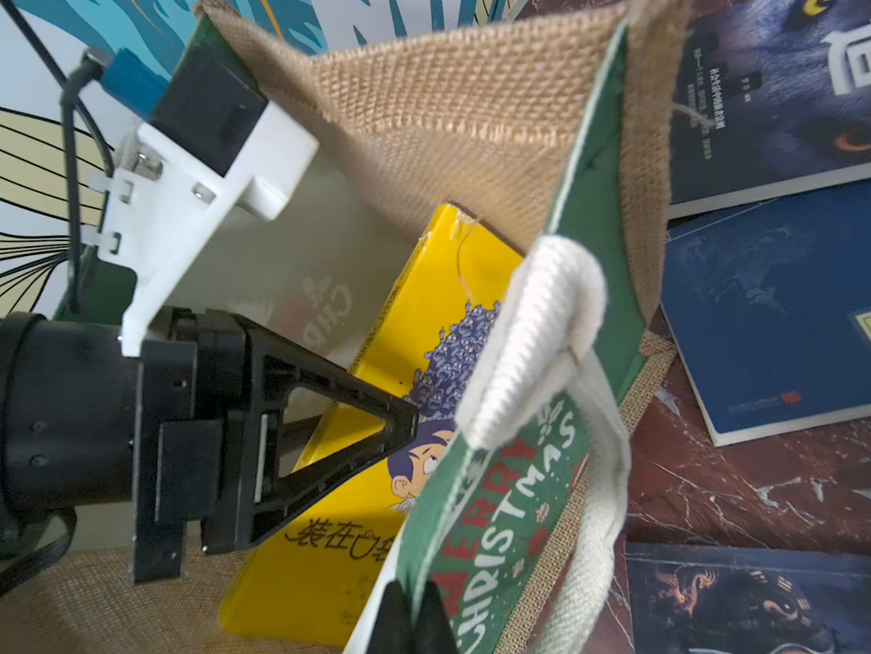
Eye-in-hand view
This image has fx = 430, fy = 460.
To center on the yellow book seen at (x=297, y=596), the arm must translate left.
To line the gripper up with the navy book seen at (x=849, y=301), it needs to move 8.9 inches to the right.
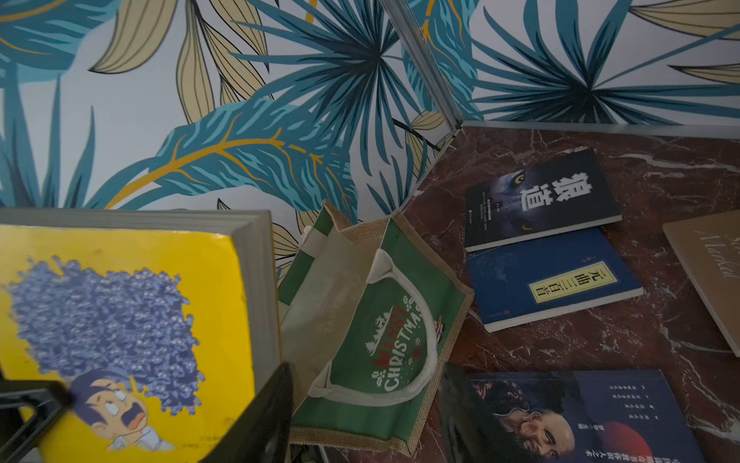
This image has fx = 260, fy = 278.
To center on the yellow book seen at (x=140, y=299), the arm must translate left.
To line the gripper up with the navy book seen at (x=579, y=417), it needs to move 9.4 inches to the right.
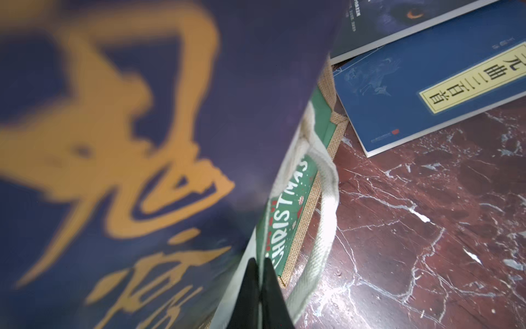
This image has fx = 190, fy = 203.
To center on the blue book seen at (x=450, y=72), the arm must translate right.
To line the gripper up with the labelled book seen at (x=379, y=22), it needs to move 6.2 inches to the right.
